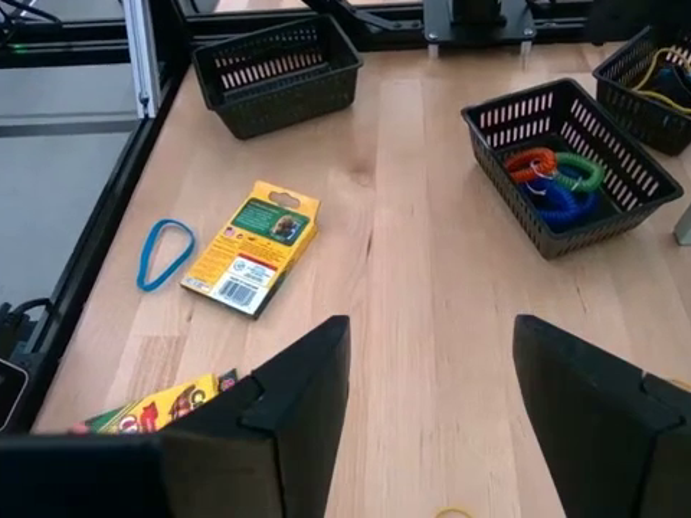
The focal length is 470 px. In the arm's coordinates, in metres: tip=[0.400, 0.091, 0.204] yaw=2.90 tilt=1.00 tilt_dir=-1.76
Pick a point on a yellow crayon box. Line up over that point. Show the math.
Yellow crayon box: at (238, 274)
Spot straight below the gripper: (438, 496)
Error right in the image ≈ -0.150 m
Error up in the image ≈ 0.158 m
Image right, in the arm's axes = (cos(yaw), sin(yaw)) = (cos(2.90), sin(2.90)) = (-0.971, 0.239)
Image up, in the arm's axes = (-sin(yaw), cos(yaw)) = (-0.239, -0.971)
Move = error right · image right + error up · image up = -0.150 · (-0.971, 0.239) + 0.158 · (-0.239, -0.971) = (0.108, -0.189) m
Target = tip + move = (0.400, 0.091) + (0.108, -0.189) = (0.508, -0.098) m
Length of the move = √(0.108² + (-0.189)²) = 0.218 m
Lined up before moving (within 0.02 m)? 0.218 ≥ 0.02, so no
